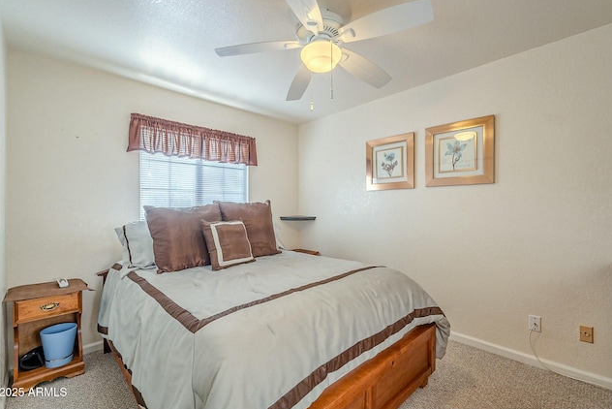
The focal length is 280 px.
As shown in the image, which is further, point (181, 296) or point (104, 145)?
point (104, 145)

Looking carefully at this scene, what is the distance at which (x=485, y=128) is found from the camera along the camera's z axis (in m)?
2.37

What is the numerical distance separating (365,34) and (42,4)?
6.26 feet

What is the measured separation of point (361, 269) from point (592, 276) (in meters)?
1.57

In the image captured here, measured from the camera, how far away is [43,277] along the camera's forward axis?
2.20 meters

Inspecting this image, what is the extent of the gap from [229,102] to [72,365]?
2.73 m

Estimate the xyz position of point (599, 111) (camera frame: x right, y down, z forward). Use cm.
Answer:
(199, -63, 190)

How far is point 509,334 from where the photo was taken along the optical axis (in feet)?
7.45

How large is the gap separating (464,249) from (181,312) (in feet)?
7.61

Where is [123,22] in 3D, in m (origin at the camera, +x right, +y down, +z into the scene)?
(-1.18, -1.18, 1.83)

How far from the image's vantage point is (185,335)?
3.91 ft

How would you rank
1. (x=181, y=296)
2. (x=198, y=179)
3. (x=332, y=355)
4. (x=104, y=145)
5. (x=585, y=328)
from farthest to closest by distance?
(x=198, y=179), (x=104, y=145), (x=585, y=328), (x=181, y=296), (x=332, y=355)

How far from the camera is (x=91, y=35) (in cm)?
197

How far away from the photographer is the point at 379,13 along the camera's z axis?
1.37 m

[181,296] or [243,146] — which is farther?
[243,146]

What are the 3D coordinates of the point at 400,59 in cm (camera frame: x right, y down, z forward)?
(77, -117, 228)

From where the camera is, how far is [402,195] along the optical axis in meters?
2.93

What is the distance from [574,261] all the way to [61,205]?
3898mm

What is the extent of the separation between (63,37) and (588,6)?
3.40m

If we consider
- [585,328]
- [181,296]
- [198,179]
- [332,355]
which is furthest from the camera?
[198,179]

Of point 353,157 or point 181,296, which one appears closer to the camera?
point 181,296

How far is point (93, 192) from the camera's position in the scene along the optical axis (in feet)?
7.95

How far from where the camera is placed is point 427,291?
275cm
